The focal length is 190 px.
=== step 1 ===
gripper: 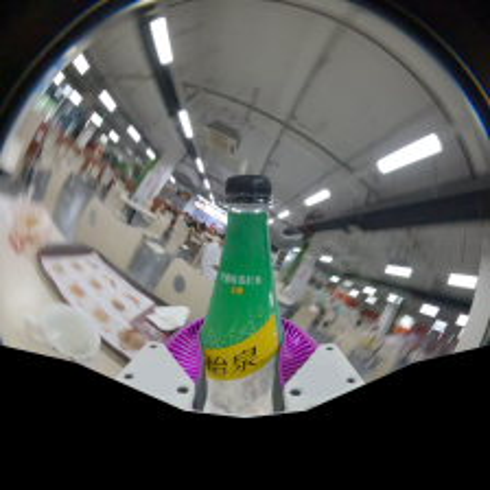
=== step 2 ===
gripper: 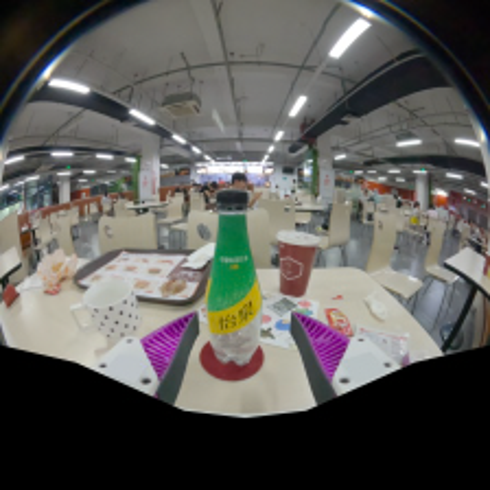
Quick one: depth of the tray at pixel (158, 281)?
0.4 meters
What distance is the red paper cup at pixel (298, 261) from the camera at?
0.4 meters
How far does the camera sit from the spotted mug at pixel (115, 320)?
0.2 meters
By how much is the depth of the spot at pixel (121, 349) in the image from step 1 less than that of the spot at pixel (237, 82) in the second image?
2.8 meters
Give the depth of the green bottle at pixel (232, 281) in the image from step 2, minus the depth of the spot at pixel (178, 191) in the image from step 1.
-7.0 meters
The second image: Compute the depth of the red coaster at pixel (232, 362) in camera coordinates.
0.2 meters
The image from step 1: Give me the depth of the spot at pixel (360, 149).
2.6 meters
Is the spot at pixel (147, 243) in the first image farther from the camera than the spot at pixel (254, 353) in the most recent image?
yes
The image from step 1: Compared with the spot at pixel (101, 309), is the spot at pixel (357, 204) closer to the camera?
no
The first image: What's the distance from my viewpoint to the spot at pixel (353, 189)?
3.8 meters
